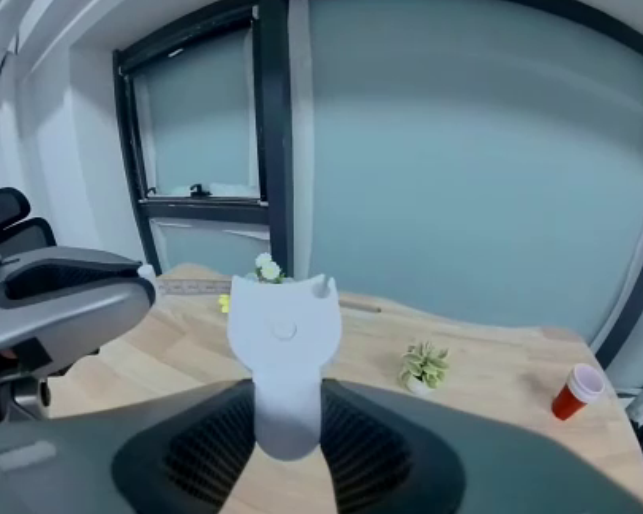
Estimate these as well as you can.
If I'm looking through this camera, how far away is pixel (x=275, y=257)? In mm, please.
988
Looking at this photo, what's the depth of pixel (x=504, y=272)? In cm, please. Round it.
84
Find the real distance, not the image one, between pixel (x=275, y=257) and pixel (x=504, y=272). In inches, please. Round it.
36
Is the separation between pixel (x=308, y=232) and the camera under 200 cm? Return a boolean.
True
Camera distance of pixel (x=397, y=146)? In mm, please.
784
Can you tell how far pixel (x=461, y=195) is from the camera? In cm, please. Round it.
79
